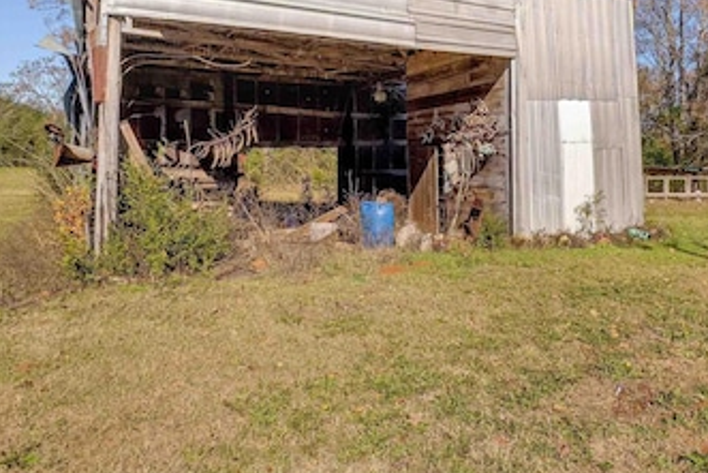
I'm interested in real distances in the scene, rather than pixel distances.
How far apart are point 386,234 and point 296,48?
10.2 ft

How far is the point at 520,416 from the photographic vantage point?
3145mm

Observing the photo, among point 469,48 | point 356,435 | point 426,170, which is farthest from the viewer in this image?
point 426,170

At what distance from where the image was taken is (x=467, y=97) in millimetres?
8821

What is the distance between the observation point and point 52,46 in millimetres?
7239

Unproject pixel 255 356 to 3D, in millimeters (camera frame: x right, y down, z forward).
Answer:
(-641, 801, 4290)

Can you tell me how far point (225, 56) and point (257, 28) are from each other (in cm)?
305

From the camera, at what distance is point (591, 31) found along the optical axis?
8451 millimetres

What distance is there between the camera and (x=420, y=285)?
6164 millimetres

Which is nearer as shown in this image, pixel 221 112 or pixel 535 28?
pixel 535 28

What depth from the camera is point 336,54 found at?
30.1ft

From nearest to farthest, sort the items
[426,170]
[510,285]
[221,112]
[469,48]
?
[510,285] → [469,48] → [426,170] → [221,112]

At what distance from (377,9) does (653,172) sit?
1237 centimetres

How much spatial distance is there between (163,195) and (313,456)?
14.2ft

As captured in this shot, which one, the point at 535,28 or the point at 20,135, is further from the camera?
the point at 20,135

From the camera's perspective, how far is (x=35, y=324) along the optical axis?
17.3 feet

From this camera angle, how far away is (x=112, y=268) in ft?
21.3

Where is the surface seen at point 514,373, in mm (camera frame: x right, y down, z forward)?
(1051, 867, 3731)

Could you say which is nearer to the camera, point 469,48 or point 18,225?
point 469,48

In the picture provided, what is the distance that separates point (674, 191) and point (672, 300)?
1278 centimetres

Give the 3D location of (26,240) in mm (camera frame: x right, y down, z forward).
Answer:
(-4095, -18, 8186)

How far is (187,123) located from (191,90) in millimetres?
643

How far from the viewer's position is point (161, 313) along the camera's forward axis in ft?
17.7
